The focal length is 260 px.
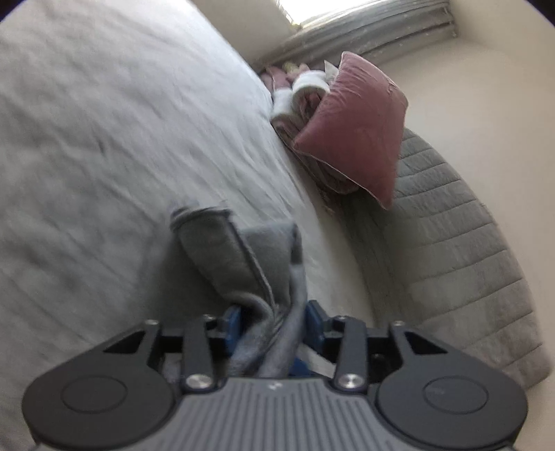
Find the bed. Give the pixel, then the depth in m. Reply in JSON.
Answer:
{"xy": [104, 138], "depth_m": 0.185}

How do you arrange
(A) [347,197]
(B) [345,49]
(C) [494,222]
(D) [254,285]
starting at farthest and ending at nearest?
(B) [345,49]
(A) [347,197]
(C) [494,222]
(D) [254,285]

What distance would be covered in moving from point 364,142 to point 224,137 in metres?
0.537

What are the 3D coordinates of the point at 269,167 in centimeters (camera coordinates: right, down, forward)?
(-1.5, -17.7, 58.8)

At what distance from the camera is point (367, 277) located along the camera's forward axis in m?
0.895

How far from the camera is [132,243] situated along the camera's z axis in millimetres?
178

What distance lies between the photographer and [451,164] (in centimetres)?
106.2

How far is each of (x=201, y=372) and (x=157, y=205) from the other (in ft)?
0.631

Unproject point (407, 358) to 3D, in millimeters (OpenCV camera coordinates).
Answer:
(41, 36, 68)

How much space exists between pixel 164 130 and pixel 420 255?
35.18 inches

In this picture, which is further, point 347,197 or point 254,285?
point 347,197

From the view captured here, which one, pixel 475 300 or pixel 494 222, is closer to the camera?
pixel 475 300

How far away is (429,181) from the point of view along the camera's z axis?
102.9cm

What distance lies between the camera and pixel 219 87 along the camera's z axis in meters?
0.560

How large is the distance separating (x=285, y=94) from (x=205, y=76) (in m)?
0.671

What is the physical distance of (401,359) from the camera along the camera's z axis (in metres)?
0.070

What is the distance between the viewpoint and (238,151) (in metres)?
0.467

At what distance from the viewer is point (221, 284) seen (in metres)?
0.157

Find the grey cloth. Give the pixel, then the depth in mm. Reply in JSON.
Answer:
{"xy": [239, 264], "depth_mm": 155}
